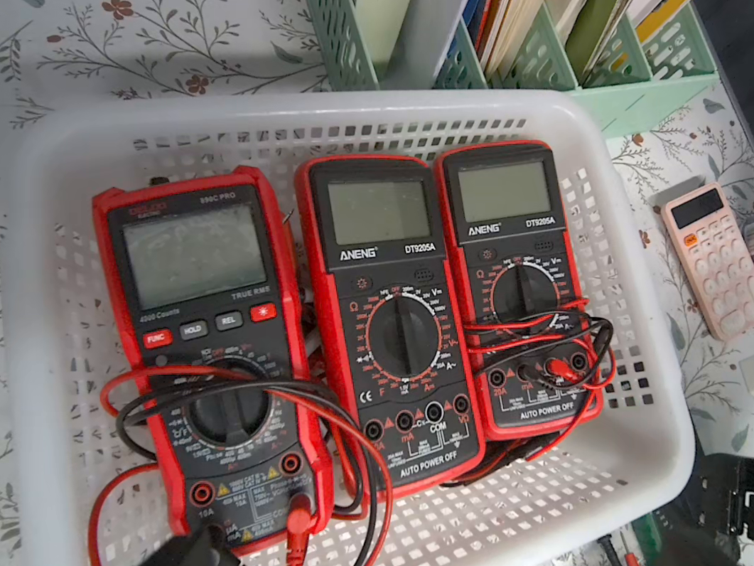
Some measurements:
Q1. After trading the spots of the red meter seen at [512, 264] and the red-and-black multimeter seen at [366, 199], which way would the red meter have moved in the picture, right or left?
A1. left

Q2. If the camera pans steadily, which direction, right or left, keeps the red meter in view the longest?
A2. right

